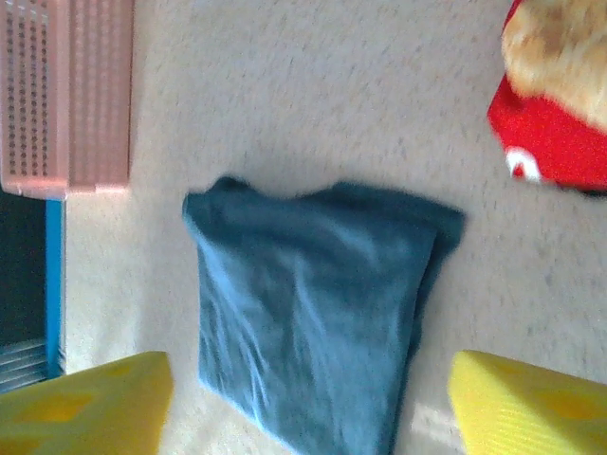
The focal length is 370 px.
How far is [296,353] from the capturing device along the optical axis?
1.056 ft

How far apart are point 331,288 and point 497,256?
4.74 inches

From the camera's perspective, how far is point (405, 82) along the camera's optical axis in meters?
0.291

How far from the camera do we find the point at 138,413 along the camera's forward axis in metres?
0.078

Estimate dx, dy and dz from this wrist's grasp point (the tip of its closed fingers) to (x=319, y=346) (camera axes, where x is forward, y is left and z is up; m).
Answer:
(0.212, -0.010, -0.060)

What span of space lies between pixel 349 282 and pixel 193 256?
0.242m

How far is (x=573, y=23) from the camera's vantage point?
161mm

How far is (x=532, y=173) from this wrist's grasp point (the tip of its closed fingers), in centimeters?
18.1

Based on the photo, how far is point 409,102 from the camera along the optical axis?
0.289 metres

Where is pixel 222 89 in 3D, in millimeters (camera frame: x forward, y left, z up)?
(409, 91, 157)

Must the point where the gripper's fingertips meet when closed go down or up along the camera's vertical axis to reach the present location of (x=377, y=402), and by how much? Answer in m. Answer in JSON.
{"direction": "down", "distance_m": 0.093}

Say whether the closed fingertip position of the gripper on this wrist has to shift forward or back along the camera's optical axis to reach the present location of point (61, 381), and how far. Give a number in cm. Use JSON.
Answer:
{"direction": "back", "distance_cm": 1.9}

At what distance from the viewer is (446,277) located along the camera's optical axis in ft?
0.917

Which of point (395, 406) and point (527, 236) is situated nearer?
point (527, 236)

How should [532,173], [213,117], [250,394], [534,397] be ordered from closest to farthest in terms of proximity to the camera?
[534,397] < [532,173] < [250,394] < [213,117]

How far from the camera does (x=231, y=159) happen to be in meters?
0.405

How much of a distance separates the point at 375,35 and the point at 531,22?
0.154 m

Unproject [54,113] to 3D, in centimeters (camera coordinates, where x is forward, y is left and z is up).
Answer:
(64.1, 43.7, 20.6)

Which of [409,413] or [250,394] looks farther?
[250,394]

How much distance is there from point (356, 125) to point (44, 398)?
0.291 m

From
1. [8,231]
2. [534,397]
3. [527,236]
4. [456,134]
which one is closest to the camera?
[534,397]

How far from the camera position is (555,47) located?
0.165 m

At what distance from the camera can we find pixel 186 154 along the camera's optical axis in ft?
1.476

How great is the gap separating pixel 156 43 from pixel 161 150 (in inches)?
5.43

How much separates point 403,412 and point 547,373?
0.260 metres

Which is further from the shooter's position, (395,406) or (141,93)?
(141,93)

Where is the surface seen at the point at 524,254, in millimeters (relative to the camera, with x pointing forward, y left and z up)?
(249, -148, -16)
